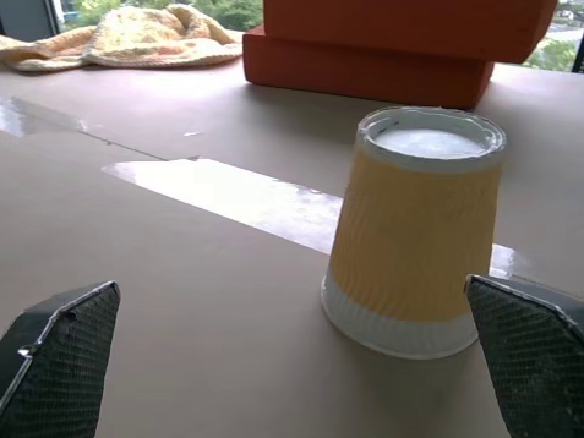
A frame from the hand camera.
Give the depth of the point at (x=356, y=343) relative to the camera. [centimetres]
19.8
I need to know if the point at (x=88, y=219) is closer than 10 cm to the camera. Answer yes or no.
no
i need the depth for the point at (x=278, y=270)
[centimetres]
23.9
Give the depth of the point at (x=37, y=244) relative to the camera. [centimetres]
25.5
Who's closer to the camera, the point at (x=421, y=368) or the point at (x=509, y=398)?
point at (x=509, y=398)
